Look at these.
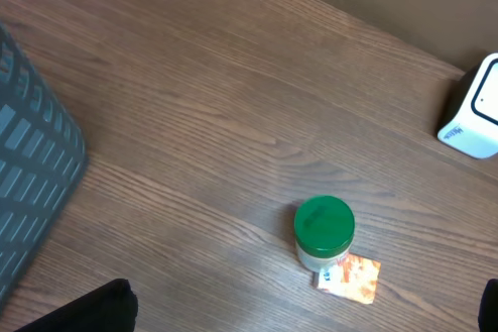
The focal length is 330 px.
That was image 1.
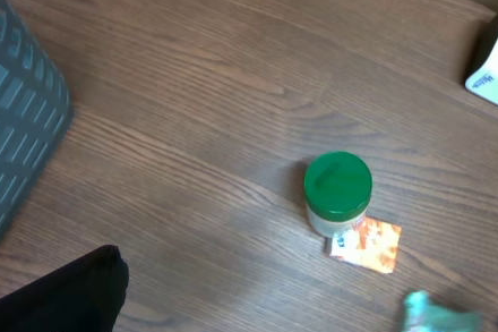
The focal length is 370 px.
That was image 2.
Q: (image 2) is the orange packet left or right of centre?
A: right
